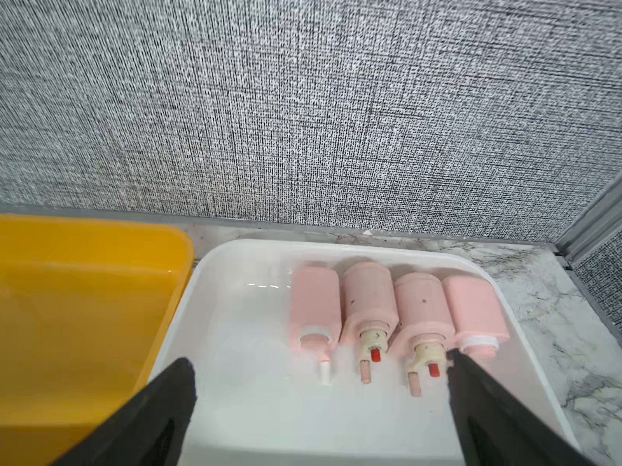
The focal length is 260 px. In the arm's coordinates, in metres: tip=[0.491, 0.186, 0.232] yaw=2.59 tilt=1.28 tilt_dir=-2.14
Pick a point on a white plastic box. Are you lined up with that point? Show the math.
White plastic box: pixel (266, 414)
Going straight down, the gripper lands at: (303, 463)
Error right in the image ≈ -0.040 m
Error up in the image ≈ 0.034 m
Image right, in the arm's axes = (cos(yaw), sin(yaw)) = (cos(2.59), sin(2.59)) = (-0.852, 0.524)
Image up, in the arm's axes = (-sin(yaw), cos(yaw)) = (-0.524, -0.852)
Move = error right * image right + error up * image up = -0.040 * (-0.852, 0.524) + 0.034 * (-0.524, -0.852) = (0.016, -0.050) m
Target = tip + move = (0.491, 0.186) + (0.016, -0.050) = (0.507, 0.136) m
Distance to move = sqrt(0.016^2 + (-0.050)^2) = 0.052 m
Lined up (within 0.02 m)? 0.052 >= 0.02, so no
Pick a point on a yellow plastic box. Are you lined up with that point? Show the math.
Yellow plastic box: pixel (69, 288)
Going straight down, the gripper lands at: (303, 463)
Error right in the image ≈ -0.312 m
Error up in the image ≈ 0.154 m
Image right, in the arm's axes = (cos(yaw), sin(yaw)) = (cos(2.59), sin(2.59)) = (-0.852, 0.524)
Image up, in the arm's axes = (-sin(yaw), cos(yaw)) = (-0.524, -0.852)
Move = error right * image right + error up * image up = -0.312 * (-0.852, 0.524) + 0.154 * (-0.524, -0.852) = (0.185, -0.295) m
Target = tip + move = (0.491, 0.186) + (0.185, -0.295) = (0.676, -0.109) m
Distance to move = sqrt(0.185^2 + (-0.295)^2) = 0.348 m
Lined up (within 0.02 m)? 0.348 >= 0.02, so no
